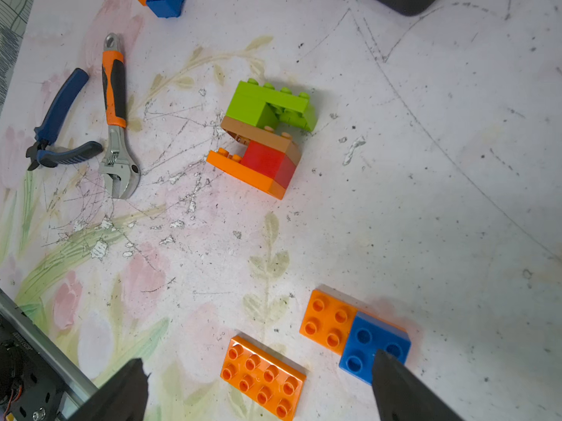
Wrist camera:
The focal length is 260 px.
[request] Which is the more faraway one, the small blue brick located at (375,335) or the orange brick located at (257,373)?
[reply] The orange brick.
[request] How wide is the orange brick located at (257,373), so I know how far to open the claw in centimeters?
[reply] 3 centimetres.
